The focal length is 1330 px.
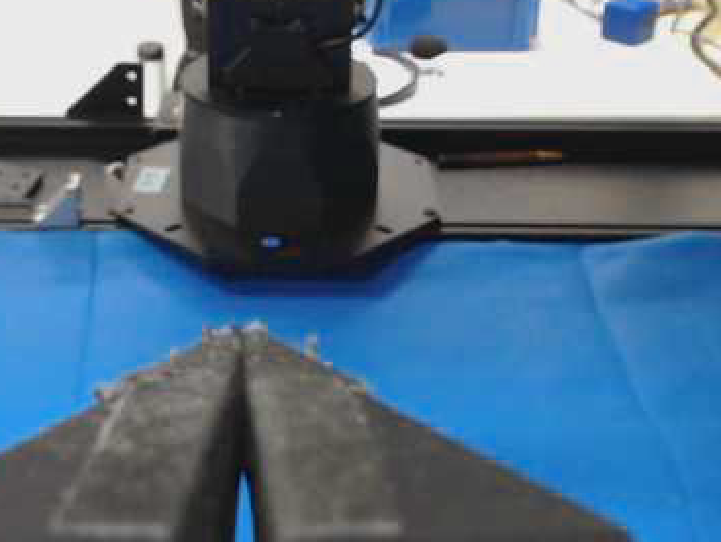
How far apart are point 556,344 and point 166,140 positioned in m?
0.341

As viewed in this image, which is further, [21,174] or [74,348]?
[21,174]

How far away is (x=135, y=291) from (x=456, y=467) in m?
0.646

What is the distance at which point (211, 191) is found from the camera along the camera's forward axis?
0.784m

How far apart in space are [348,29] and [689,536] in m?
0.668

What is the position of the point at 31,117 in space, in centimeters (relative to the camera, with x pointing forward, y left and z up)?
(92.3, 23.1, 10.8)

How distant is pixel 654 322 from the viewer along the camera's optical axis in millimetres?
740

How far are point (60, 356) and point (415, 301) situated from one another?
0.654ft

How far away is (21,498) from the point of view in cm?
9.3

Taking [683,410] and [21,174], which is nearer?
[683,410]

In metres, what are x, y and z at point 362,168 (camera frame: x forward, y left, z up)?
(0.791, -0.001, 0.060)

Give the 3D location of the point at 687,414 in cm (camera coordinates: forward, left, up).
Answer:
(66.6, -16.1, -7.1)

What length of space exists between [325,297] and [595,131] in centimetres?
28.1

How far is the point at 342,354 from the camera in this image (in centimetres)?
69.3

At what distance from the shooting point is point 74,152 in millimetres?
912

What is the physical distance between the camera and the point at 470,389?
67.1 centimetres

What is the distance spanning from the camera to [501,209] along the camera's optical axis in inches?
33.53

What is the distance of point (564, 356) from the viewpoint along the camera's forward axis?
704mm

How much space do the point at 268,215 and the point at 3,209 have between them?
0.602 feet

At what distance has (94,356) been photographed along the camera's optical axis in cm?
67.7
